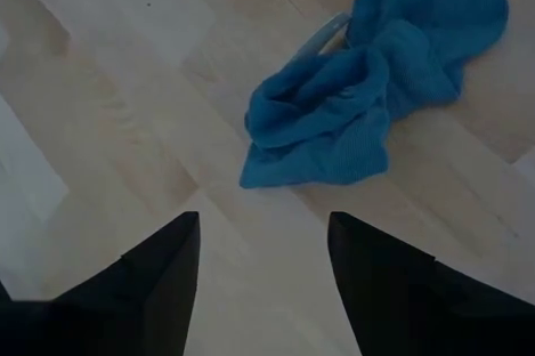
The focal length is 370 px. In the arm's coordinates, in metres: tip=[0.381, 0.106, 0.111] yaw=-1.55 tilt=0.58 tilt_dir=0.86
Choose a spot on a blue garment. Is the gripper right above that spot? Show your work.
Blue garment: at (429, 7)
Where the gripper would land: (334, 197)
Offset right in the picture ≈ 0.048 m
Offset up in the picture ≈ 0.092 m
Picture right, in the arm's axes = (cos(yaw), sin(yaw)) = (cos(-1.55), sin(-1.55)) = (0.021, -1.000)
Picture up, in the arm's axes = (-sin(yaw), cos(yaw)) = (1.000, 0.021)
Move = offset right · picture right + offset up · picture up = 0.048 · (0.021, -1.000) + 0.092 · (1.000, 0.021) = (0.093, -0.046) m
Goal = tip + move = (0.381, 0.106) + (0.093, -0.046) = (0.474, 0.060) m
Distance to move = √(0.093² + (-0.046)²) = 0.104 m
Lined up (within 0.02 m)? 0.104 ≥ 0.02, so no
